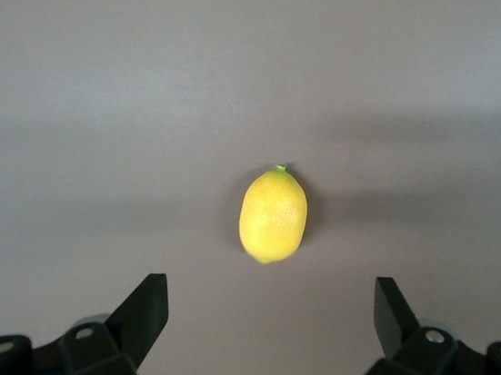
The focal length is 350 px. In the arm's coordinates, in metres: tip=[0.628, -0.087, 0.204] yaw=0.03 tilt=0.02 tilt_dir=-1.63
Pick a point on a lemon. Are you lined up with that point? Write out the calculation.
Lemon: at (273, 215)
Spot straight below the gripper: (282, 211)
Error right in the picture ≈ -0.009 m
Error up in the picture ≈ -0.003 m
Picture right, in the arm's axes = (cos(yaw), sin(yaw)) = (cos(0.03), sin(0.03)) = (1.000, 0.030)
Picture up, in the arm's axes = (-sin(yaw), cos(yaw)) = (-0.030, 1.000)
Move = error right × picture right + error up × picture up = -0.009 × (1.000, 0.030) + (-0.003) × (-0.030, 1.000) = (-0.009, -0.003) m
Goal = tip + move = (0.628, -0.087) + (-0.009, -0.003) = (0.619, -0.090) m
Distance to move = √((-0.009)² + (-0.003)²) = 0.009 m
Lined up (within 0.02 m)? 0.009 < 0.02, so yes
